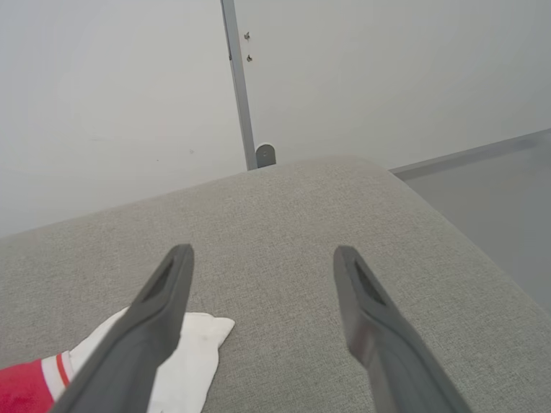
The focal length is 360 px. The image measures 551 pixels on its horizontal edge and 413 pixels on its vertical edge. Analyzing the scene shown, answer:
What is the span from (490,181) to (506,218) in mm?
137

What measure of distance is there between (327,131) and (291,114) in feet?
0.328

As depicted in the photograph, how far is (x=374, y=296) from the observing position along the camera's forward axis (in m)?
0.088

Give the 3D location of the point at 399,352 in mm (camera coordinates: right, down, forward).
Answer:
(24, 29, 73)

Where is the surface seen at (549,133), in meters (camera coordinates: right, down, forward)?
(0.811, -0.216, 1.070)

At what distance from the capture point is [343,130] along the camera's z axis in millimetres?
783

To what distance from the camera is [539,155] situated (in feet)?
3.316

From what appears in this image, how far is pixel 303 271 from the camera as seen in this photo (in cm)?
35.0

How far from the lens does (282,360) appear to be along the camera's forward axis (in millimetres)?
284

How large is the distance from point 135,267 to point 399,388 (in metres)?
0.341

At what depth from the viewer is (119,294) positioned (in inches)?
13.28

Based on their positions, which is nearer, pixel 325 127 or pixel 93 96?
pixel 93 96

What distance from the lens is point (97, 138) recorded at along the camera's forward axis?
57.1 centimetres

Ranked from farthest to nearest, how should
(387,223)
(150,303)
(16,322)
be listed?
(387,223), (16,322), (150,303)

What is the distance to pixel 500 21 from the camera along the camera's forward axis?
727 millimetres

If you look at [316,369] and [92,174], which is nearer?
[316,369]

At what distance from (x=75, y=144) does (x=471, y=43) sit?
0.791 metres

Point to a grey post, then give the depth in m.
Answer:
[234, 49], 0.565 m
